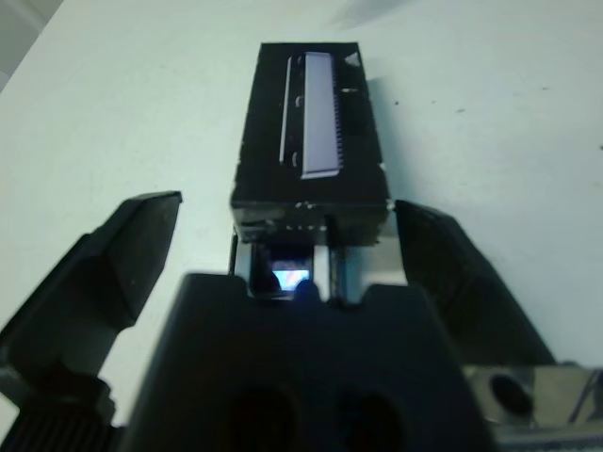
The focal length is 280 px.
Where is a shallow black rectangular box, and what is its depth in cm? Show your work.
Pixel: (311, 176)
Edge pixels: (241, 144), (378, 144)
Size in pixels = 378 − 241 = 137 px
Real size ≈ 5.5 cm
Distance from the camera = focal length × real size / size in pixels = 280 × 5.5 / 137 = 11.2 cm
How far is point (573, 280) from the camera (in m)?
0.104
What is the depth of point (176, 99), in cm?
24.7
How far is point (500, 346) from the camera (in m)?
0.062
